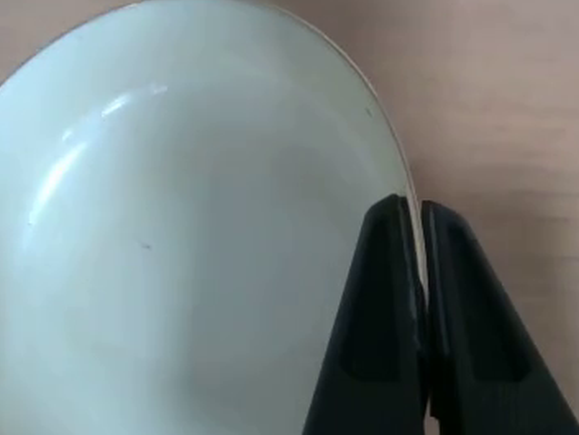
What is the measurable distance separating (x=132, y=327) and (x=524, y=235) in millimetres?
116

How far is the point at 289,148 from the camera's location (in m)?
0.154

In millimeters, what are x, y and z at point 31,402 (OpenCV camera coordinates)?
(-71, 52, 163)

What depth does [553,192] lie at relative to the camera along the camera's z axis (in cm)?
14.5

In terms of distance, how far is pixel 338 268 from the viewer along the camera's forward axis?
0.145 metres

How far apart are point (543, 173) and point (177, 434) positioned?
0.127 m

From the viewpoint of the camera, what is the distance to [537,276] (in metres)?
0.139

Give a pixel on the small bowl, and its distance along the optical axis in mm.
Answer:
(148, 266), 167 mm

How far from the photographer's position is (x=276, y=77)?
0.500ft

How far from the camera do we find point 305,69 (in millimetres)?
146

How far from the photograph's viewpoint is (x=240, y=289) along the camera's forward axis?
156mm

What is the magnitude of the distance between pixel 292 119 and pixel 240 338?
63mm

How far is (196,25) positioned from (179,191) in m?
0.047

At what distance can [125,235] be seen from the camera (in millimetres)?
170

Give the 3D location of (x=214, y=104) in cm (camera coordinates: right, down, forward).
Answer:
(-2.1, -3.3, 16.3)
